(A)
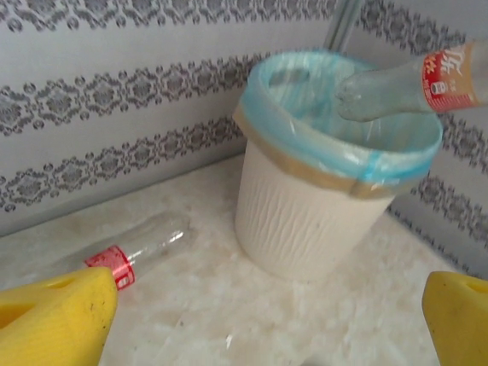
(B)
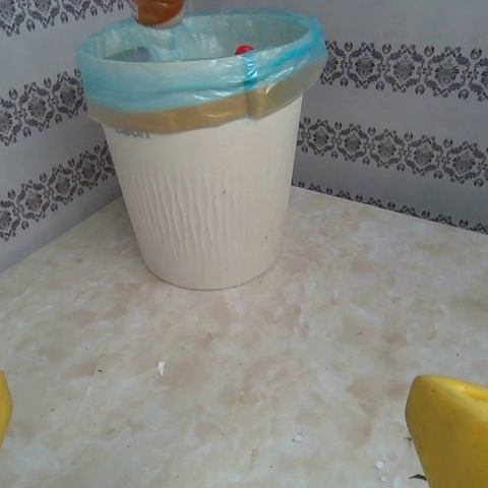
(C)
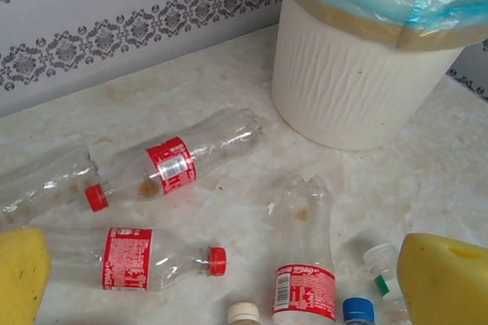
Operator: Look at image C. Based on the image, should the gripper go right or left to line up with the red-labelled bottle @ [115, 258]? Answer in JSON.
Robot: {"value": "left"}
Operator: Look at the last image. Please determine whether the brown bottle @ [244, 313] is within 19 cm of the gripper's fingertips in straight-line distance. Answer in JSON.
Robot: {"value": false}
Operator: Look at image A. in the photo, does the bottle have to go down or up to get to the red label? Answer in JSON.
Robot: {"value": "down"}
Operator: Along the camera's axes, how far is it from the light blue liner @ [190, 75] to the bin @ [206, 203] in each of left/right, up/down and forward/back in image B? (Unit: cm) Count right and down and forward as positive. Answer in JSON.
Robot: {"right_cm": 1.4, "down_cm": 10.5, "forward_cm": 9.5}
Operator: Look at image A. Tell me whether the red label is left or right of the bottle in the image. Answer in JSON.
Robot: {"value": "left"}
